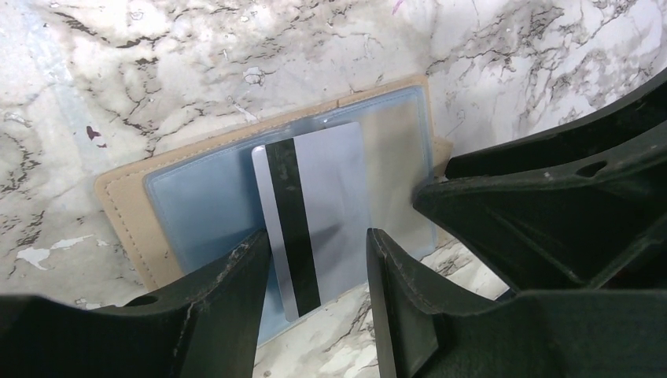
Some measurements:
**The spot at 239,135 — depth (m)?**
I'd say 0.142 m.

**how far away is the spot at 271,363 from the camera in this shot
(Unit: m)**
Roughly 0.180 m from the viewpoint.

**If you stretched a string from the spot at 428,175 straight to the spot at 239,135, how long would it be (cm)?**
approx 11.2 cm

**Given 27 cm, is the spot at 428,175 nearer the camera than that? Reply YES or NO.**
YES.

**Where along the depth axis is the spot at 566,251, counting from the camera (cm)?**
The camera is 13.5 cm from the spot at 566,251.

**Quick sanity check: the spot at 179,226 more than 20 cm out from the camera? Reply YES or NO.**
NO.

